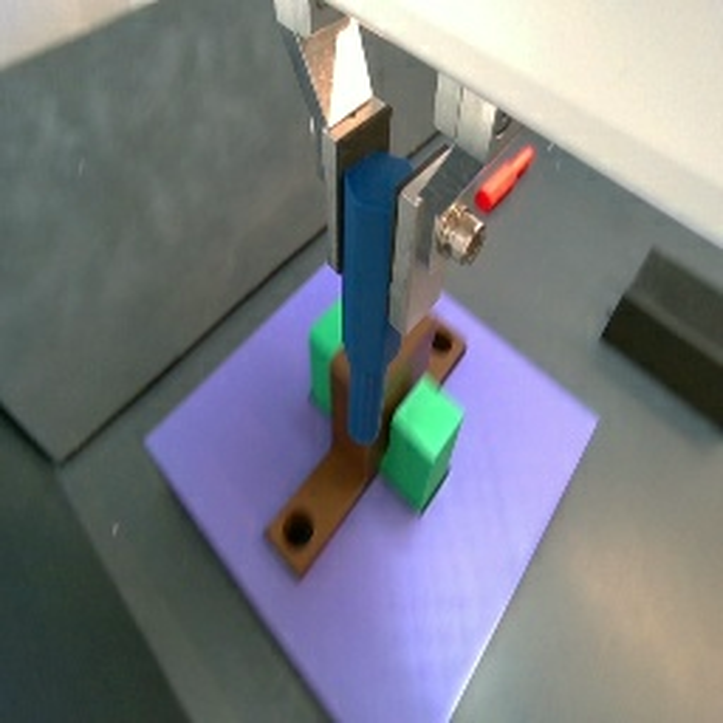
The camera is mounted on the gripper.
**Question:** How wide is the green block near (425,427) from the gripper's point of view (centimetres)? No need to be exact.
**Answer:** 4 cm.

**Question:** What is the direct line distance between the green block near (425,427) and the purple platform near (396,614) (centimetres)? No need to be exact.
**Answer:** 8 cm.

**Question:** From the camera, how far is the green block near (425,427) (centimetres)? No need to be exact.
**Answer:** 25 cm.

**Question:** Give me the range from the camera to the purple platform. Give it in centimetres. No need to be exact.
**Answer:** 26 cm.

